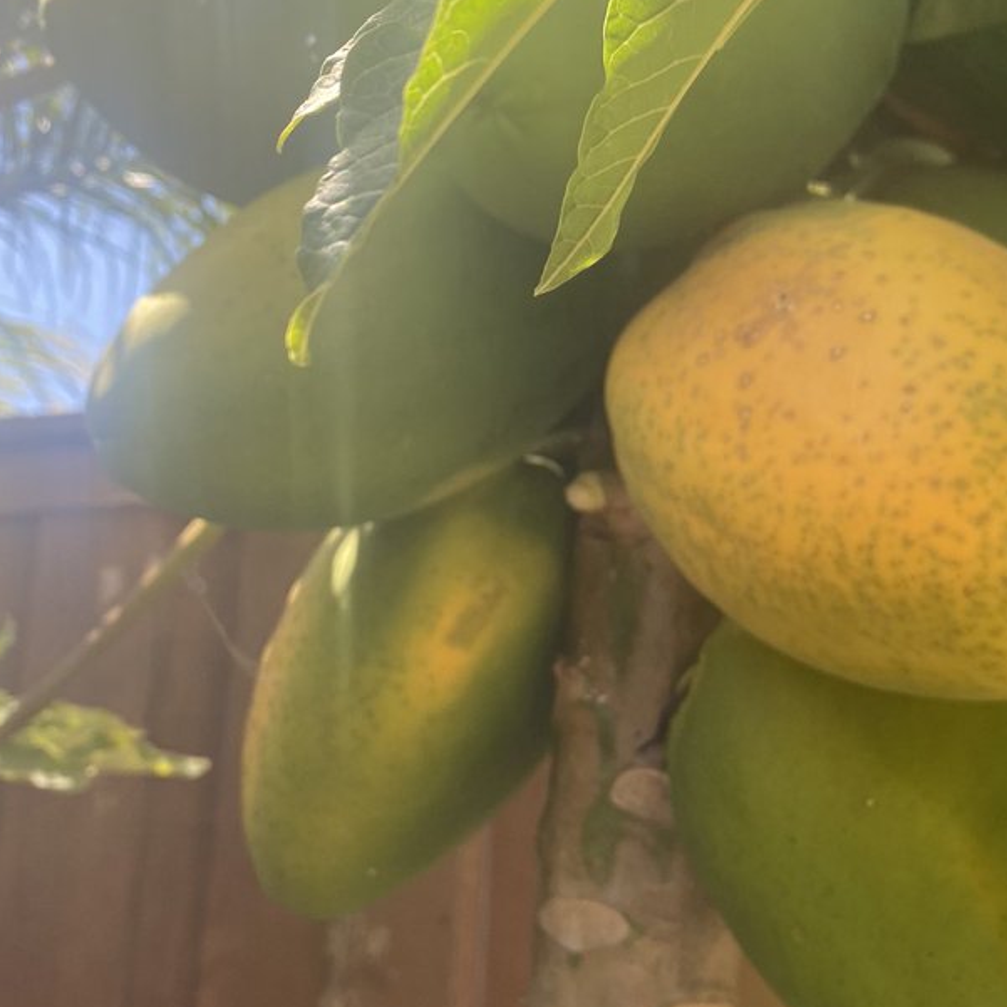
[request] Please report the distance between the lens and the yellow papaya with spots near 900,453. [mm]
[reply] about 542 millimetres
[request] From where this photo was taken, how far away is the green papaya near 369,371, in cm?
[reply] about 65.1 centimetres
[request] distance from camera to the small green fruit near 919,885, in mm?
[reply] about 622 millimetres
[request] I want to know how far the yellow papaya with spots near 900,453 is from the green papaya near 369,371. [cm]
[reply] about 18.7 centimetres
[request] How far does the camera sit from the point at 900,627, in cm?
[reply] about 55.6 centimetres
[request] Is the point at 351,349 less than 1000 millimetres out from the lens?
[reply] yes
